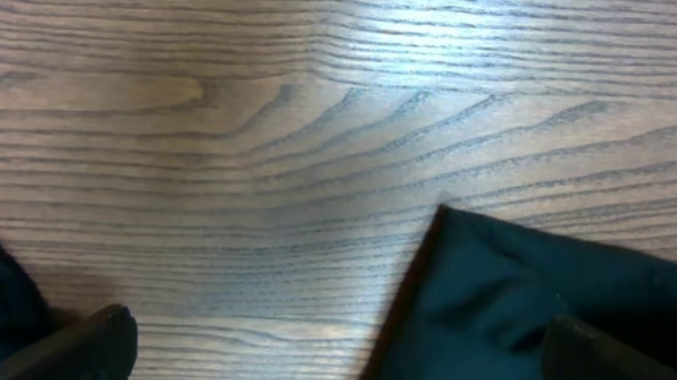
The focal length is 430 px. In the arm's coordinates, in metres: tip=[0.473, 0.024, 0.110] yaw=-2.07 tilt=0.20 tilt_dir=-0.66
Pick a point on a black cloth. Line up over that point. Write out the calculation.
Black cloth: pixel (503, 276)
Where the gripper would land: (332, 186)
Gap right in the picture: about 0.088 m
Gap up in the picture: about -0.048 m
Picture right, in the arm's axes = (cos(yaw), sin(yaw)) = (cos(-2.07), sin(-2.07)) = (-0.479, -0.878)
Picture up, in the arm's axes = (-sin(yaw), cos(yaw)) = (0.878, -0.479)
Move = gap right * picture right + gap up * picture up = 0.088 * (-0.479, -0.878) + (-0.048) * (0.878, -0.479) = (-0.084, -0.054) m
Goal = tip + move = (0.473, 0.024) + (-0.084, -0.054) = (0.389, -0.030) m
Distance to move = sqrt((-0.084)^2 + (-0.054)^2) = 0.100 m
Lined up before moving (within 0.02 m)? 0.100 >= 0.02, so no
